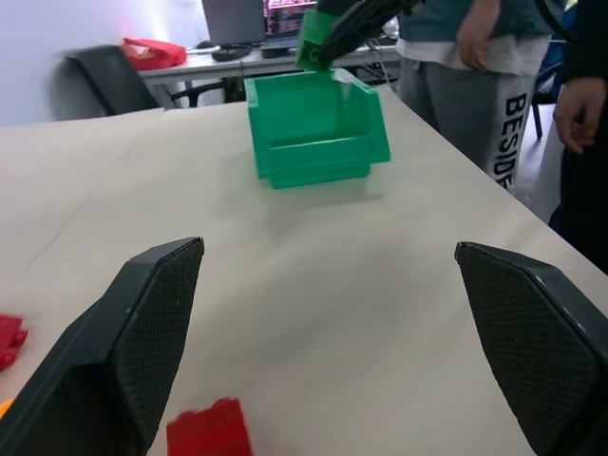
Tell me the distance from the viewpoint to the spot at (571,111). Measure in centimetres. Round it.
57 cm

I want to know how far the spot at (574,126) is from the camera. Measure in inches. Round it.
23 in

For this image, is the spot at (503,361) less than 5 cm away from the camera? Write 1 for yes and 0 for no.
0

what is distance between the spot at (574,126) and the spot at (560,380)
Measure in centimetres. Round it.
67 cm

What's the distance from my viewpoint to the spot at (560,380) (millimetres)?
64 mm

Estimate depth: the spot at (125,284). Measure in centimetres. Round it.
7 cm

